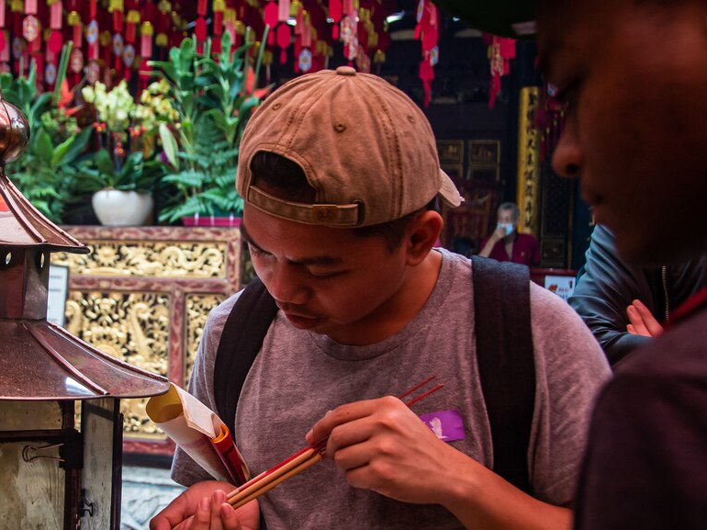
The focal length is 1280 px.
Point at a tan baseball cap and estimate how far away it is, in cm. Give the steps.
Pixel: (345, 151)
Edges: (245, 127), (459, 193)
Size in pixels = √((459 − 245)² + (193 − 127)²) = 224 px
True size ≈ 23.0 cm
Depth = focal length × true size / size in pixels = 1280 × 23.0 / 224 = 131.4 cm
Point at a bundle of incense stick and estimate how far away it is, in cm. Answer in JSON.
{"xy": [231, 498], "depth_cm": 143.6}
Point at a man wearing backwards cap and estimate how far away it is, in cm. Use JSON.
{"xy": [340, 379], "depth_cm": 147.0}
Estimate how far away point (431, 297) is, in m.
1.45
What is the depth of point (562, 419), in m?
1.33
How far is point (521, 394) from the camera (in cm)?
135.2
